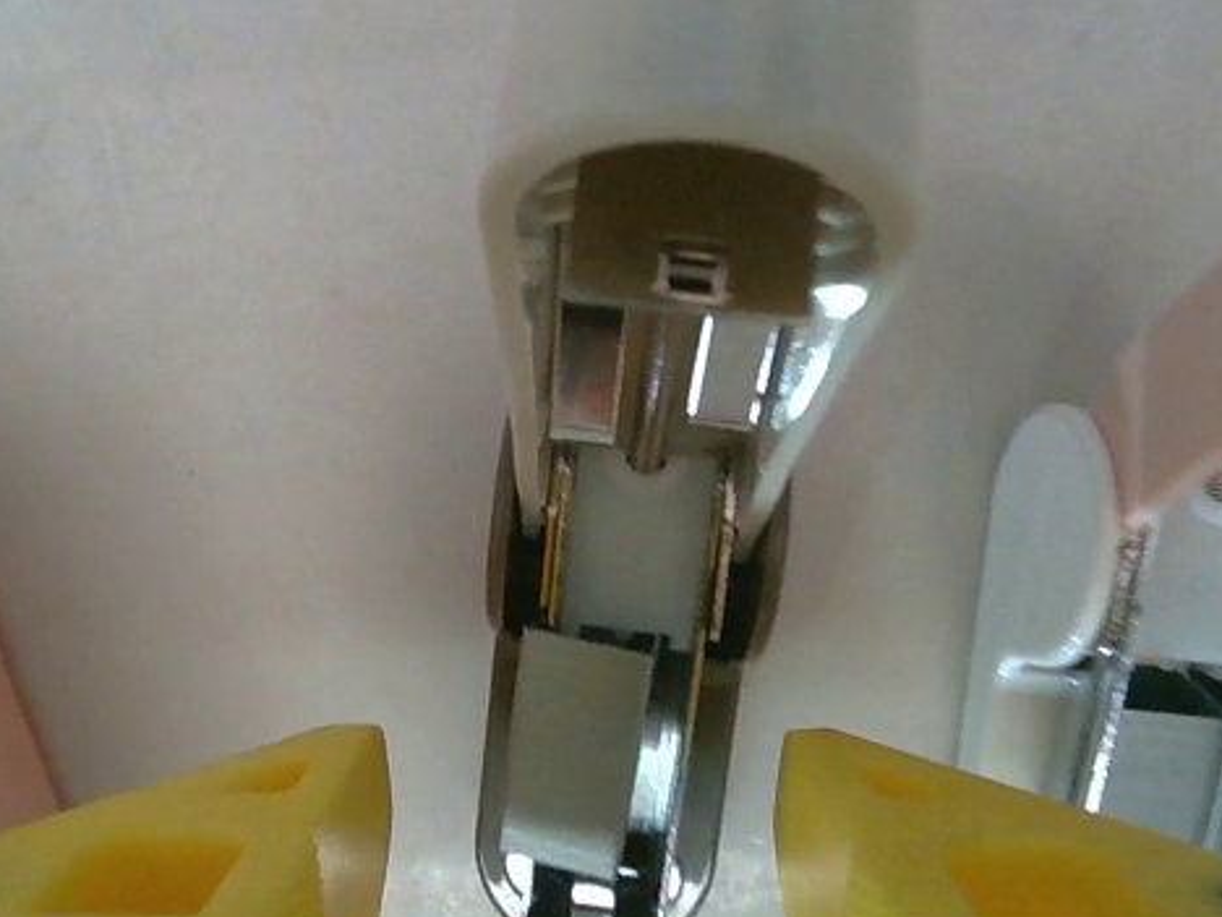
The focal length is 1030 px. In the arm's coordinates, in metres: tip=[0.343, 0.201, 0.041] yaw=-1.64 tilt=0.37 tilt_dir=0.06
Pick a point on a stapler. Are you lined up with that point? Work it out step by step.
Stapler: at (680, 176)
Going straight down, the gripper lands at: (587, 745)
Offset right in the picture ≈ 0.007 m
Offset up in the picture ≈ 0.049 m
Picture right, in the arm's axes = (cos(yaw), sin(yaw)) = (cos(-1.64), sin(-1.64)) = (-0.069, -0.998)
Picture up, in the arm's axes = (-sin(yaw), cos(yaw)) = (0.998, -0.069)
Move = offset right × picture right + offset up × picture up = 0.007 × (-0.069, -0.998) + 0.049 × (0.998, -0.069) = (0.048, -0.010) m
Target = tip + move = (0.343, 0.201) + (0.048, -0.010) = (0.391, 0.191) m
Distance to move = √(0.048² + (-0.010)²) = 0.049 m
Lined up (within 0.02 m)? 0.049 ≥ 0.02, so no
